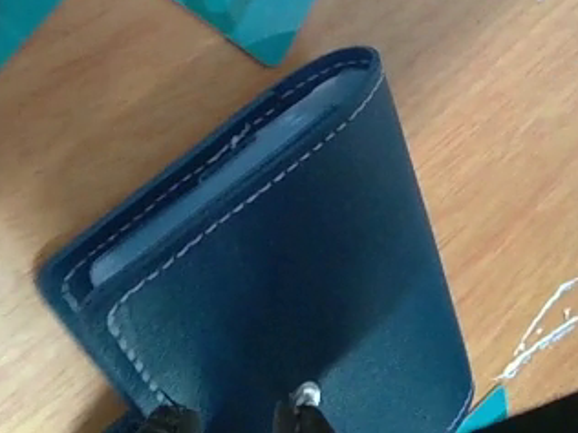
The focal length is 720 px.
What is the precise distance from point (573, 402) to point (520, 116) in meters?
0.11

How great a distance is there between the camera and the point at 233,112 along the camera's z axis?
137 mm

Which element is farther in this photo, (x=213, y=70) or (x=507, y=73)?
(x=507, y=73)

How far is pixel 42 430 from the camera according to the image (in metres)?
0.13

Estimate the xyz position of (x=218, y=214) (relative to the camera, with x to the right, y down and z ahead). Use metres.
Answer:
(-0.012, 0.000, 0.119)

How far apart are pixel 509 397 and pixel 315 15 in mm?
169

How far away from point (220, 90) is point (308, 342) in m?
0.05

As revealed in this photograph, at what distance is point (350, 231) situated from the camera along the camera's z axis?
0.453 feet

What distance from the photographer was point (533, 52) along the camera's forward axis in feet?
0.64

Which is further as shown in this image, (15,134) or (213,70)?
(213,70)

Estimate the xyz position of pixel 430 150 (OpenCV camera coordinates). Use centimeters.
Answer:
(3.5, -1.6, 18.0)

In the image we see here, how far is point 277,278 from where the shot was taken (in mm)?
130

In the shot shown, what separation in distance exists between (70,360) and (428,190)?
9.9 centimetres

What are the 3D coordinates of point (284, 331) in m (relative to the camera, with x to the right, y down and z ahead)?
(-0.001, 0.021, 0.135)

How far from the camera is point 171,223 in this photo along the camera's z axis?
0.12 m

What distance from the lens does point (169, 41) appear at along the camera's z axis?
0.403 ft

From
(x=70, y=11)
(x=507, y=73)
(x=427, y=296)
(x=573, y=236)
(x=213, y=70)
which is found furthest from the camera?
(x=573, y=236)

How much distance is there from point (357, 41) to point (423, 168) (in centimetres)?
4.3

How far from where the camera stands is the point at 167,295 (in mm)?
115

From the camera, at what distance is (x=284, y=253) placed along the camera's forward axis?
0.422 feet

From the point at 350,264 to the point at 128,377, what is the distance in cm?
4.8

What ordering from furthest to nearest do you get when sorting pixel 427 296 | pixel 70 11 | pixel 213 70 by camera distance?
pixel 427 296 > pixel 213 70 > pixel 70 11

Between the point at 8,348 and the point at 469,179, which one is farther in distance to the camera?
the point at 469,179
